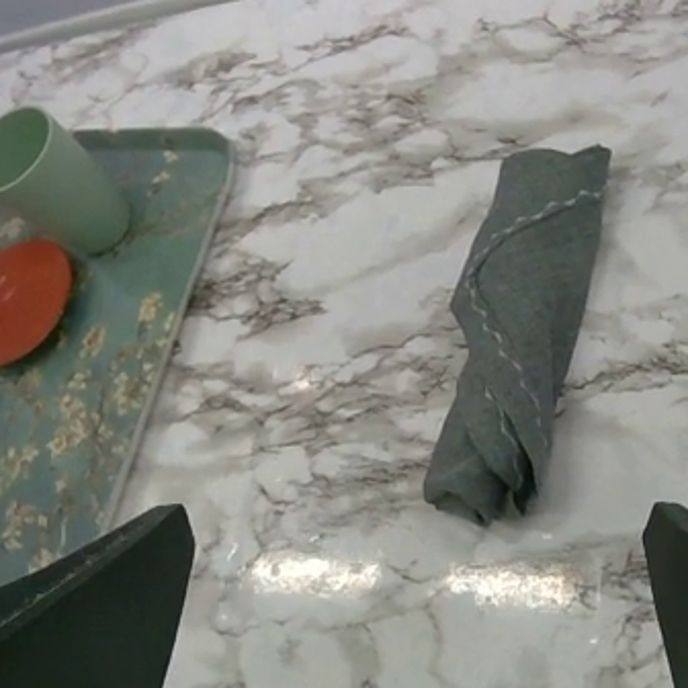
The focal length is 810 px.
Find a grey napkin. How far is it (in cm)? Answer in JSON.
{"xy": [521, 291], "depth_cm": 47.9}
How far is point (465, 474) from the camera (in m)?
0.452
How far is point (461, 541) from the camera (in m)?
0.489
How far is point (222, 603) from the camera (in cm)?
52.9
